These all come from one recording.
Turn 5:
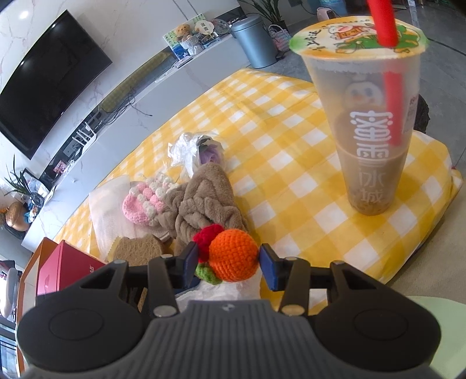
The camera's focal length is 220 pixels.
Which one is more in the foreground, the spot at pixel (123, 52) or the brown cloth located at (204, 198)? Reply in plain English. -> Closer: the brown cloth located at (204, 198)
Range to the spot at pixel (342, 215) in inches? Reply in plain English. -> The camera is 8.0 inches from the spot at pixel (342, 215).
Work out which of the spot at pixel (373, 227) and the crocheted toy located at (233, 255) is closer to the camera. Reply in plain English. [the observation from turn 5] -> The crocheted toy located at (233, 255) sits closer.
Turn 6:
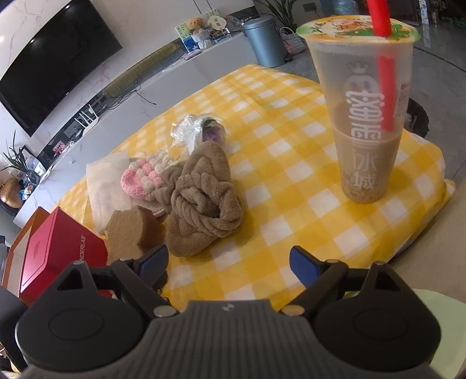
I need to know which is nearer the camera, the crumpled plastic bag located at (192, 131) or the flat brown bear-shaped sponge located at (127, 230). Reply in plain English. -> Going with the flat brown bear-shaped sponge.
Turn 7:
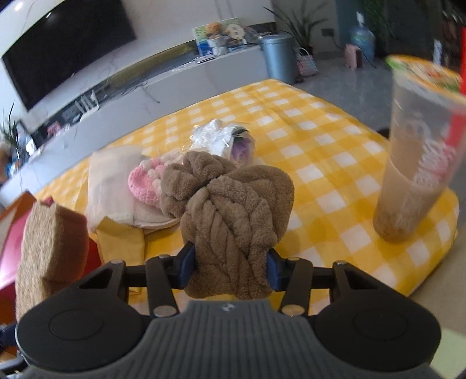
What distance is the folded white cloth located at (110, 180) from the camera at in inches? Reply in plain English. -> 10.6 inches from the camera.
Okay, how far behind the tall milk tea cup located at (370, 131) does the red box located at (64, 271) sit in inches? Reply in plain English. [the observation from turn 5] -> 4.3 inches, approximately.
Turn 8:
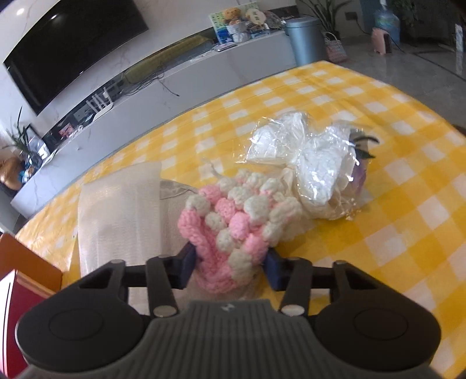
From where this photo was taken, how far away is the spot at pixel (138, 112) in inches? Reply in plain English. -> About 52.4 inches from the camera.
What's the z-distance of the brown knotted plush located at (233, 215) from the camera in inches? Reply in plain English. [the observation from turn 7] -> I'd say 5.0 inches.
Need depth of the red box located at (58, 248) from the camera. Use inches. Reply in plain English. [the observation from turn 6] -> 8.2 inches, roughly.
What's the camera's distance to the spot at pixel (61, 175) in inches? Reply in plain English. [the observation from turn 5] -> It's roughly 64.5 inches from the lens.
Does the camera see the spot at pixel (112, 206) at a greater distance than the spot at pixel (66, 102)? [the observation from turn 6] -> no
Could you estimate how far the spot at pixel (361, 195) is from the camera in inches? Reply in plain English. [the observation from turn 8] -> 6.0 inches, roughly.
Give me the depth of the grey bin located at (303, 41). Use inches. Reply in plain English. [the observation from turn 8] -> Estimated at 41.6 inches.
